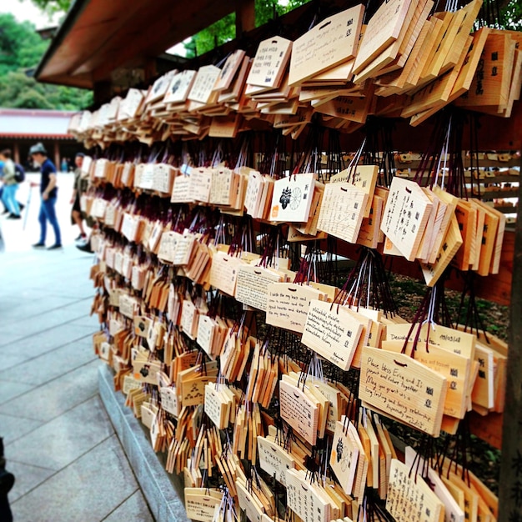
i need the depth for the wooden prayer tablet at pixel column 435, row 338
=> 114.8 cm, roughly.
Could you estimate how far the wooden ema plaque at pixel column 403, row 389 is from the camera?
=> The depth is 115.4 cm.
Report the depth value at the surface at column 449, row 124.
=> The camera is 115.9 cm from the surface at column 449, row 124.
